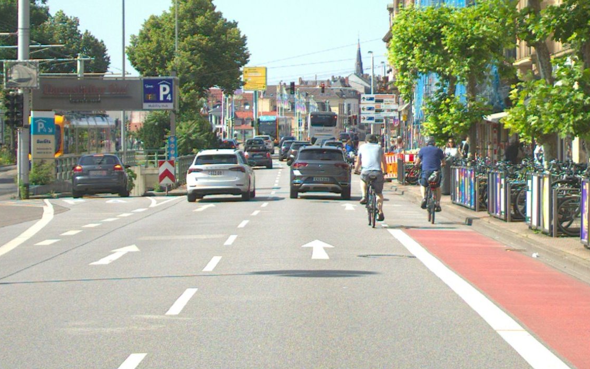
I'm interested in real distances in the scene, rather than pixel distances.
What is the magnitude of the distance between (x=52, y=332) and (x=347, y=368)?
11.9ft

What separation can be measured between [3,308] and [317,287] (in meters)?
3.52

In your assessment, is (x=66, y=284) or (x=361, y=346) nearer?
(x=361, y=346)

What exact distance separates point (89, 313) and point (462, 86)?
1934 inches

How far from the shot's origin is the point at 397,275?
21339mm

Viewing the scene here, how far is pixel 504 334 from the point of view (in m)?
15.0

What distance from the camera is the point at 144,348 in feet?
45.0

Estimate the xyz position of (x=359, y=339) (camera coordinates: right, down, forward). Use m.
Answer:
(0.51, 1.21, 14.11)

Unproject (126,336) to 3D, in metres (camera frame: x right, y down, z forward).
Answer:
(-1.36, 1.22, 14.52)

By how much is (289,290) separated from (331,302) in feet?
5.23

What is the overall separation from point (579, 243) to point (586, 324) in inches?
443

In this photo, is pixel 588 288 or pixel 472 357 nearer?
pixel 472 357

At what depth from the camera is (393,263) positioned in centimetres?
2373

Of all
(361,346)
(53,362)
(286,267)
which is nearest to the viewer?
(53,362)

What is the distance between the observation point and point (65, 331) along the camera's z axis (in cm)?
1510

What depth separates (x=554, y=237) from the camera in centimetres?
2865

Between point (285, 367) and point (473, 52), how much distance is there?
44166mm

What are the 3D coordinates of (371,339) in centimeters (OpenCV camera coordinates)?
(61, 123, 1430)

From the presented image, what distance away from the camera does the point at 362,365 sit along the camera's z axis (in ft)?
41.1

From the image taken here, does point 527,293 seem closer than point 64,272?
Yes

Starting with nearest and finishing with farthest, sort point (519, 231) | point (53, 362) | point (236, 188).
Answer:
point (53, 362), point (519, 231), point (236, 188)

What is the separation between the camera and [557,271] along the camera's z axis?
2303 cm

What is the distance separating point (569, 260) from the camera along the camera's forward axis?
24646mm
